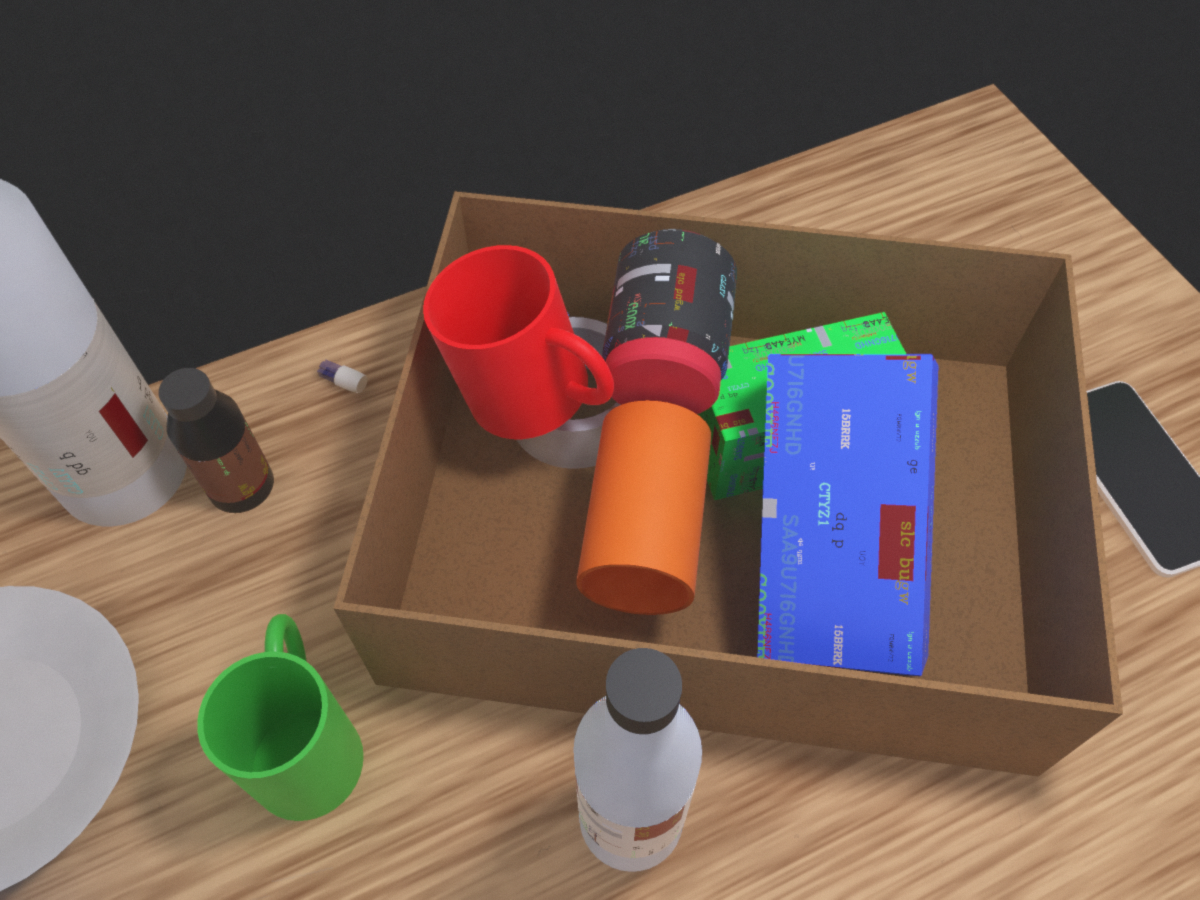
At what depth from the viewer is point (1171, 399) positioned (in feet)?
2.514

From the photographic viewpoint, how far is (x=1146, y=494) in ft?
2.352

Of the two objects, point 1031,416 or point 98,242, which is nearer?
point 1031,416

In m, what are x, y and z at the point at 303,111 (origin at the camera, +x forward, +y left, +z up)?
(2.136, 0.592, 0.676)

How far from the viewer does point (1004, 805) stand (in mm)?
620

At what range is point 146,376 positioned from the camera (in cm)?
180.2

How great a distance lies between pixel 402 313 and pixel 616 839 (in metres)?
0.435

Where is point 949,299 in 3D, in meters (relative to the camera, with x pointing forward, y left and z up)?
(0.726, -0.237, 0.102)

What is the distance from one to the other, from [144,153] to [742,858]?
6.349ft

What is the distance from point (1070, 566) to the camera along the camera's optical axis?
0.607 metres

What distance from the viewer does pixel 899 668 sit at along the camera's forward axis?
0.583 metres

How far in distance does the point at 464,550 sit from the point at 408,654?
114 mm

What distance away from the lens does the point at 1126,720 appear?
0.646 m

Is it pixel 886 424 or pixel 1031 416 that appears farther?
pixel 1031 416

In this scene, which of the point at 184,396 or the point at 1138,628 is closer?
the point at 184,396

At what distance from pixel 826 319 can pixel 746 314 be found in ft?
0.186

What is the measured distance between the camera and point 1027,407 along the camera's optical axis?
0.718 m
